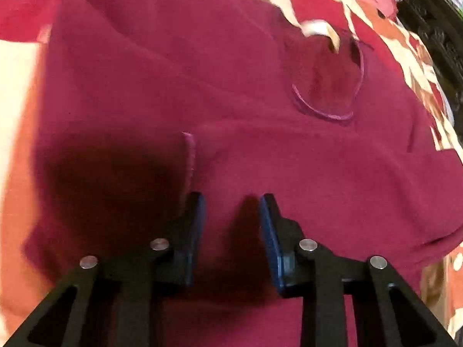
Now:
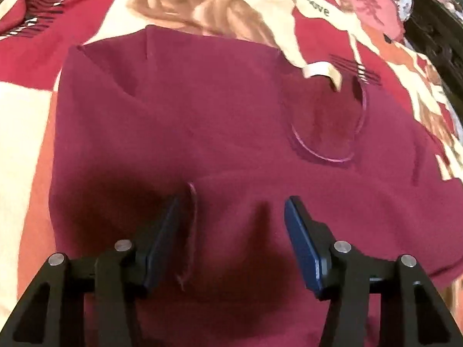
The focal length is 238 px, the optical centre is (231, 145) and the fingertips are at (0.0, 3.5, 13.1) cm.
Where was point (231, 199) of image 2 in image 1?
[231, 151]
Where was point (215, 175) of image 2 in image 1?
[215, 123]
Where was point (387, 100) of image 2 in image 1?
[383, 67]
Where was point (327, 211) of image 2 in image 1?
[327, 171]
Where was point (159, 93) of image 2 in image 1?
[158, 38]
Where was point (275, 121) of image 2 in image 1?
[275, 75]
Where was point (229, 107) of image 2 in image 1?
[229, 57]
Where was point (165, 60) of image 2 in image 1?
[165, 7]
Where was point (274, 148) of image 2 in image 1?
[275, 101]
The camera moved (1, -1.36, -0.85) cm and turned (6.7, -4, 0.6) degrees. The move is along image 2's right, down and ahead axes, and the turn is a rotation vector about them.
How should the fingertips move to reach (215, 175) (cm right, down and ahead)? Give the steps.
Same point in image 1: (215, 123)
Lens distortion: small
Without the rotation = (215, 123) rotated by (-6.7, 4, -0.6) degrees = (232, 151)
Parallax in y = 151 - 175 = -24 px
Pixels from centre = 151 - 145 = 6 px
Depth = (focal length × move down - pixels from centre × move ahead) / parallax = (238 × (-1.36) - 6 × (-0.85)) / (-24) = (-323.68 - (-5.1)) / (-24) = -318.58 / (-24) = 13.3 cm
Right of the camera = (x - centre x) × depth / focal length = (215 - 231) × 13.3 / 238 = -0.9 cm
Down from the camera = (y - centre y) × depth / focal length = (175 - 145) × 13.3 / 238 = 1.7 cm
From the fingertips = (right, down, depth) - fingertips = (-0.9, 1.7, 13.3) - (0.0, 3.5, 13.1) = (-0.9, -1.8, 0.2) cm
Between the fingers? maybe
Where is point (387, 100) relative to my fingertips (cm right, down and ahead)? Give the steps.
Same point in image 1: (383, 67)
Lens distortion: too large to triangulate
Depth by eye ≈ 21.2 cm
Right of the camera ≈ 16.7 cm
Down from the camera ≈ -4.8 cm
From the fingertips = (right, down, depth) - fingertips = (16.7, -4.8, 21.2) - (0.0, 3.5, 13.1) = (16.7, -8.3, 8.1) cm
Between the fingers? no
